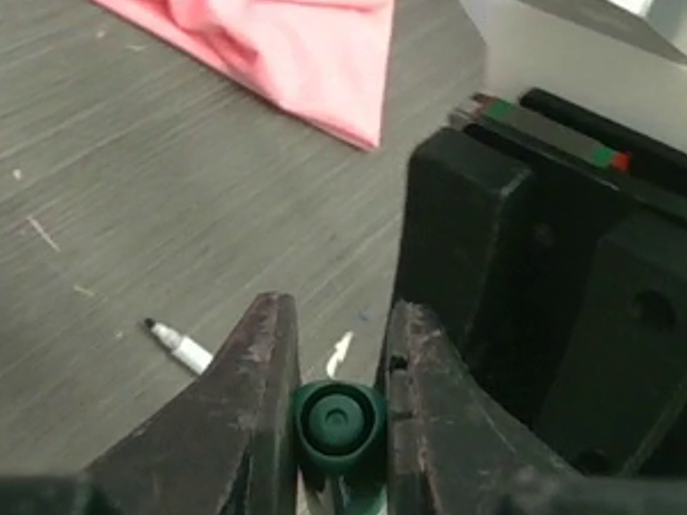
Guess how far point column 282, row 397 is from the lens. 110 mm
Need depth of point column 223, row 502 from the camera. 78 mm
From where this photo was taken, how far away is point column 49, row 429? 350 mm
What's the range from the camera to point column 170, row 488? 81 mm
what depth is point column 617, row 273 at 157 mm
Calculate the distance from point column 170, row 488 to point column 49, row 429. 287 mm
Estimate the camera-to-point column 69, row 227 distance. 386 mm
